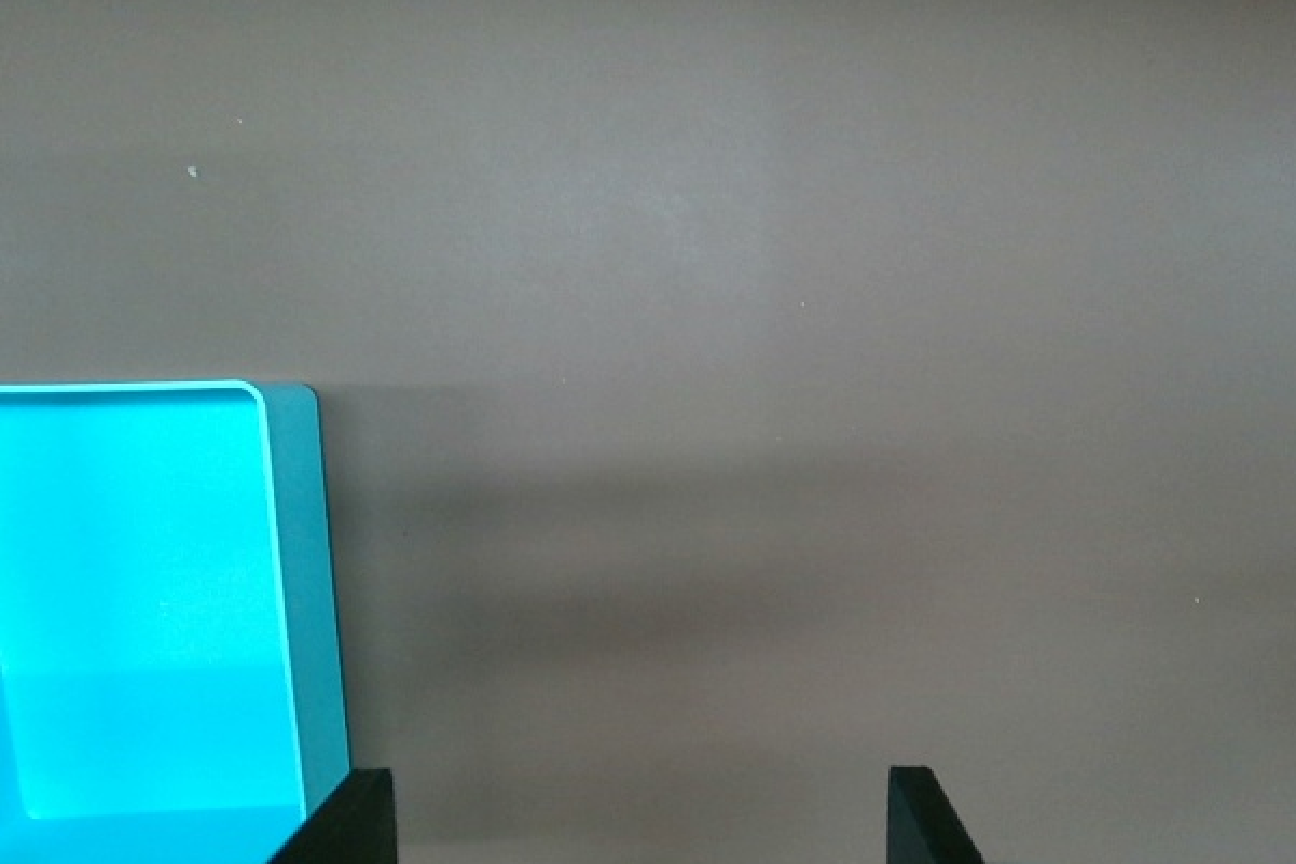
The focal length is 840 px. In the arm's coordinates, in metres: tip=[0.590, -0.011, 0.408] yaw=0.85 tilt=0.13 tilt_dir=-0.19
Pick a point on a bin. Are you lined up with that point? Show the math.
Bin: pixel (309, 584)
Spot straight below the gripper: (640, 437)
Gap right in the picture: about -0.209 m
Gap up in the picture: about -0.077 m
Picture right, in the arm's axes = (cos(yaw), sin(yaw)) = (cos(0.85), sin(0.85)) = (0.660, 0.751)
Picture up, in the arm's axes = (-sin(yaw), cos(yaw)) = (-0.751, 0.660)
Move = gap right * picture right + gap up * picture up = -0.209 * (0.660, 0.751) + (-0.077) * (-0.751, 0.660) = (-0.080, -0.208) m
Goal = tip + move = (0.590, -0.011) + (-0.080, -0.208) = (0.510, -0.219) m
Distance to move = sqrt((-0.080)^2 + (-0.208)^2) = 0.223 m
Lined up (within 0.02 m)? 0.223 >= 0.02, so no
